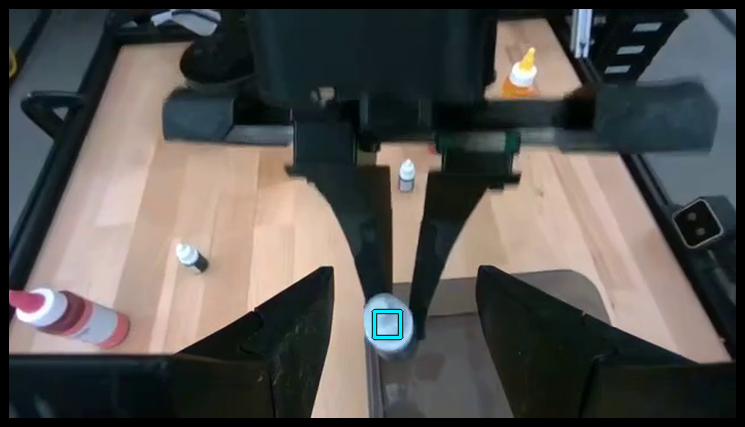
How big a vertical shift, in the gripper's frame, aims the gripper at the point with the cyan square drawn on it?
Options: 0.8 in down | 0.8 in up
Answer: 0.8 in down
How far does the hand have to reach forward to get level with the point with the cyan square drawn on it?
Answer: 0.3 in.
